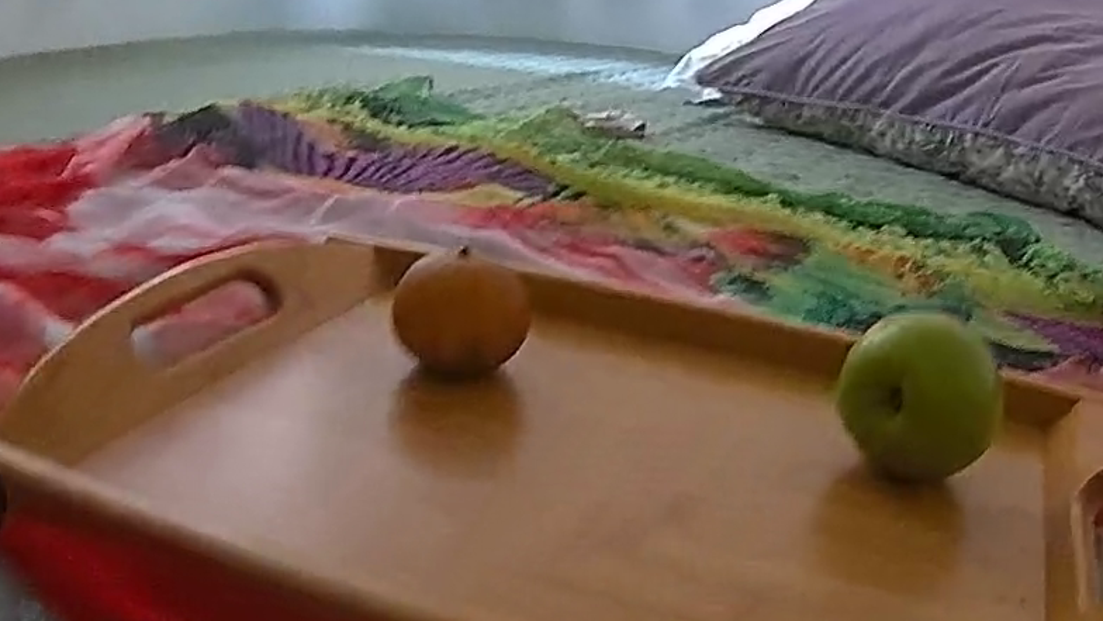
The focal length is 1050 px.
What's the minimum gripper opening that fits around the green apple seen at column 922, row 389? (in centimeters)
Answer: 5.4 centimeters
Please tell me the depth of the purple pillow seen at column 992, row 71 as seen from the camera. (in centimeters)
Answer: 93.4 centimeters
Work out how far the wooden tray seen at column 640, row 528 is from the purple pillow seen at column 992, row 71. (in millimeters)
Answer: 809 millimeters
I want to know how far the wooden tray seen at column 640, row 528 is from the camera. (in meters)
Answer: 0.306 meters
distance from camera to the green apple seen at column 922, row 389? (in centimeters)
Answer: 32.6 centimeters
